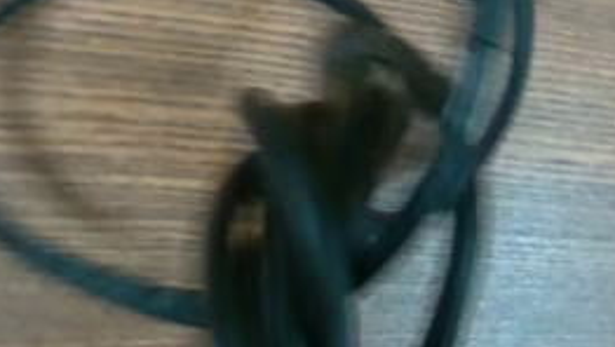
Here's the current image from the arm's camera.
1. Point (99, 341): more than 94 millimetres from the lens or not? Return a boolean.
True
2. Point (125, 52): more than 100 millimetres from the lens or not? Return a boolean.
True
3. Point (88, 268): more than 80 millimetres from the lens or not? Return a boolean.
True
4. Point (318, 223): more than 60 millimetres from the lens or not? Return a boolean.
True
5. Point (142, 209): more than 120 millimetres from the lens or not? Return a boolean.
True
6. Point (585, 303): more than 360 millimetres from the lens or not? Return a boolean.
False
